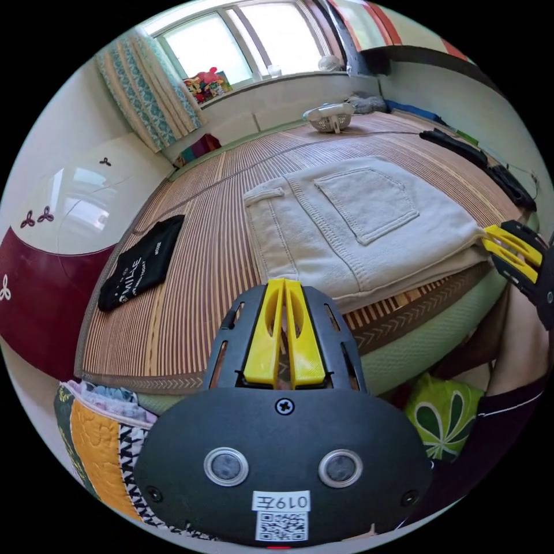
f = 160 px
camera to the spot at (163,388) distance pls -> Estimated at 25.5 centimeters.
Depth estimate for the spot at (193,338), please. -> Approximately 30.5 centimeters.
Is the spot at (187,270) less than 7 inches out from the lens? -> No
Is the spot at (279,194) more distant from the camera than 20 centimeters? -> Yes
